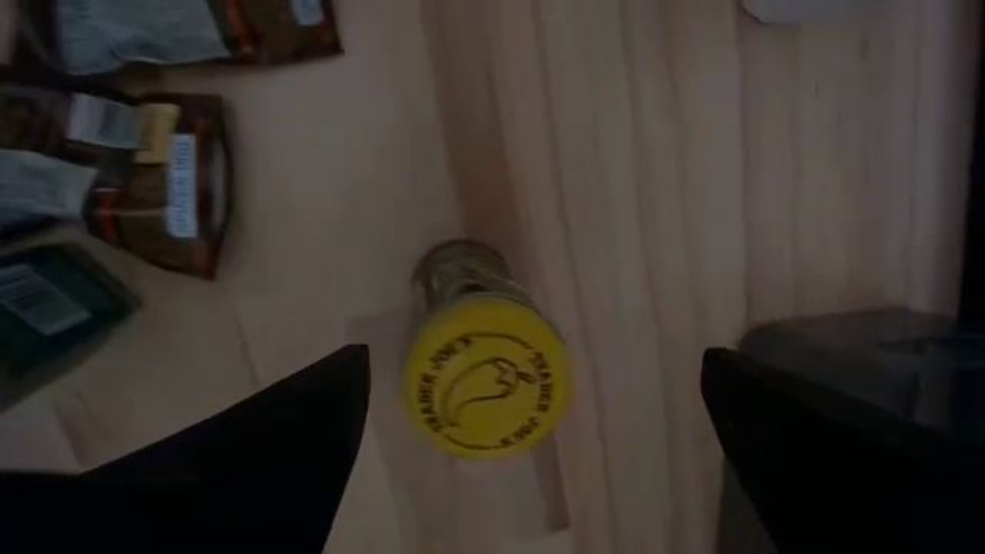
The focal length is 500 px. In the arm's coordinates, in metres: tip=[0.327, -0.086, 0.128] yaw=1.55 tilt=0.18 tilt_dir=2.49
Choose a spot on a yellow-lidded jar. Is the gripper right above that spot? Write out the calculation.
Yellow-lidded jar: at (485, 377)
Spot straight below the gripper: (529, 335)
Gap right in the picture ≈ -0.012 m
Gap up in the picture ≈ -0.011 m
Picture right, in the arm's axes = (cos(yaw), sin(yaw)) = (cos(1.55), sin(1.55)) = (0.021, 1.000)
Picture up, in the arm's axes = (-sin(yaw), cos(yaw)) = (-1.000, 0.021)
Move = gap right × picture right + gap up × picture up = -0.012 × (0.021, 1.000) + (-0.011) × (-1.000, 0.021) = (0.011, -0.012) m
Target = tip + move = (0.327, -0.086) + (0.011, -0.012) = (0.338, -0.098) m
Distance to move = √(0.011² + (-0.012)²) = 0.016 m
Lined up (within 0.02 m)? 0.016 < 0.02, so yes
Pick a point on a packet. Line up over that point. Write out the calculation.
Packet: at (154, 170)
Spot straight below the gripper: (529, 335)
Gap right in the picture ≈ -0.134 m
Gap up in the picture ≈ 0.041 m
Picture right, in the arm's axes = (cos(yaw), sin(yaw)) = (cos(1.55), sin(1.55)) = (0.021, 1.000)
Picture up, in the arm's axes = (-sin(yaw), cos(yaw)) = (-1.000, 0.021)
Move = gap right × picture right + gap up × picture up = -0.134 × (0.021, 1.000) + 0.041 × (-1.000, 0.021) = (-0.044, -0.133) m
Target = tip + move = (0.327, -0.086) + (-0.044, -0.133) = (0.283, -0.219) m
Distance to move = √((-0.044)² + (-0.133)²) = 0.140 m
Lined up before moving (within 0.02 m)? 0.140 ≥ 0.02, so no
